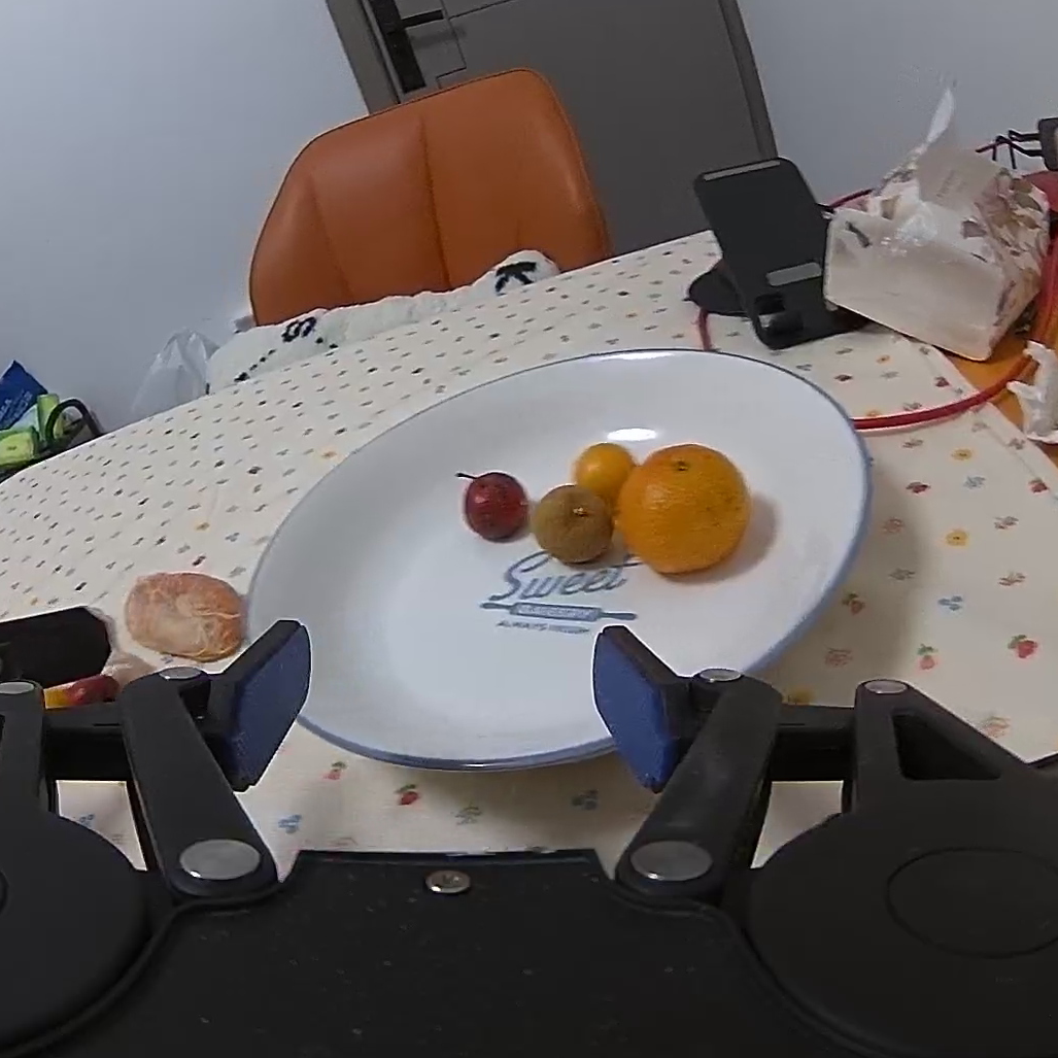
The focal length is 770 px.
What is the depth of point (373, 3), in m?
1.479
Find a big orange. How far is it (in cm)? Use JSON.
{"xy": [685, 502], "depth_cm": 22.1}
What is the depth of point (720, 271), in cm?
43.6
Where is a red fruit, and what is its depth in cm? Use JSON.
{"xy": [497, 506], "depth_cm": 28.3}
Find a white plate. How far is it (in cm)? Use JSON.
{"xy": [428, 669], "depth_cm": 24.3}
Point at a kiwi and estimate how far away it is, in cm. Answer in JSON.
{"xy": [571, 520], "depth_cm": 24.6}
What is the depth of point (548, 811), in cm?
18.5
